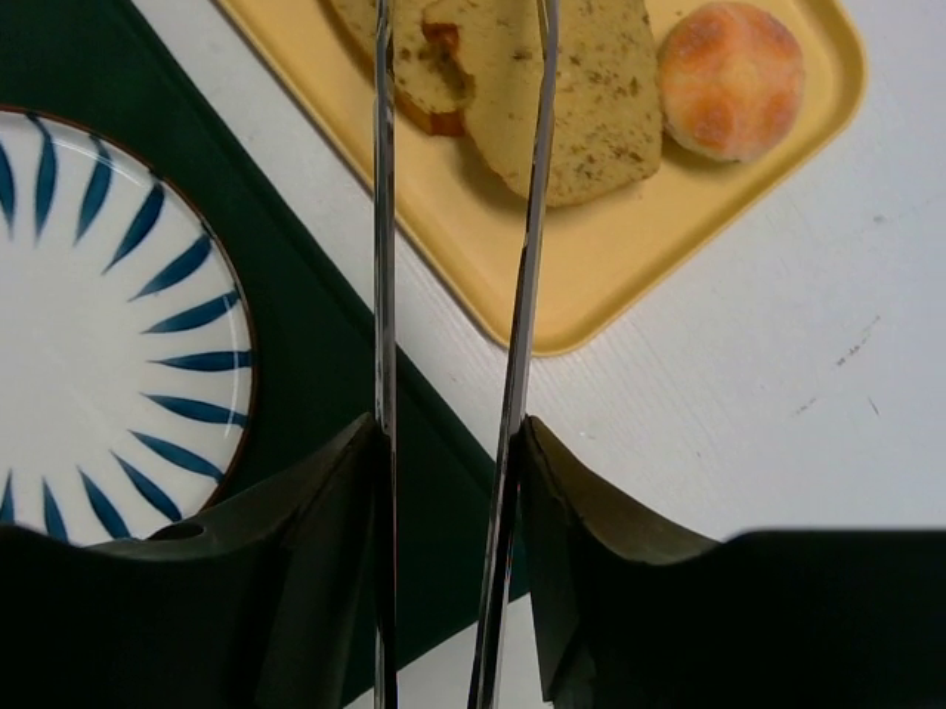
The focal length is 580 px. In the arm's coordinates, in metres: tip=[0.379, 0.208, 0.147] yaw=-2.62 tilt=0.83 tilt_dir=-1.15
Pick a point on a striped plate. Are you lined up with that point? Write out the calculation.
Striped plate: pixel (126, 350)
Spot straight below the gripper: (433, 384)
Offset right in the image ≈ -0.134 m
Offset up in the image ≈ 0.014 m
Image right, in the arm's axes = (cos(yaw), sin(yaw)) = (cos(-2.62), sin(-2.62)) = (-0.867, -0.498)
Image up, in the arm's axes = (-sin(yaw), cos(yaw)) = (0.498, -0.867)
Move = offset right * image right + offset up * image up = -0.134 * (-0.867, -0.498) + 0.014 * (0.498, -0.867) = (0.123, 0.055) m
New position = tip + move = (0.379, 0.208) + (0.123, 0.055) = (0.502, 0.263) m
Distance to move = sqrt(0.123^2 + 0.055^2) = 0.135 m
Lined up (within 0.02 m)? 0.135 >= 0.02, so no
